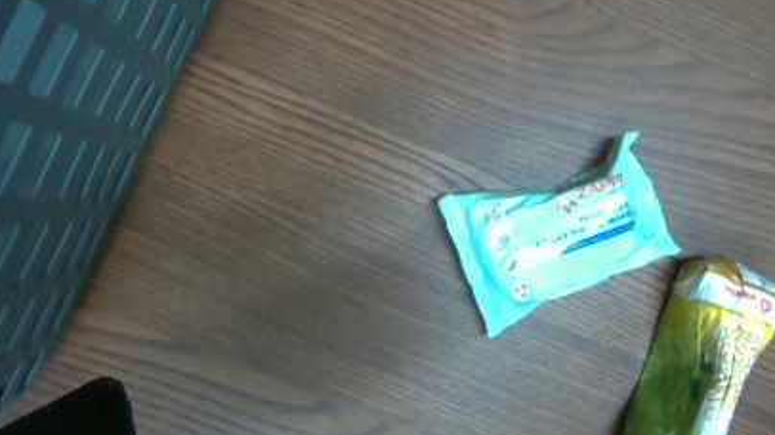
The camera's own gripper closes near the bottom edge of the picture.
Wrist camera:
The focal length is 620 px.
Q: Tell me whether the teal packet at (544, 243) sits left of the fingers.
A: No.
Q: In a straight line, how far is the green snack packet at (726, 306) from the fingertips?
A: 29.2 centimetres.
Q: how far till the fingertips are even with the teal packet at (544, 243)
A: 23.3 centimetres.
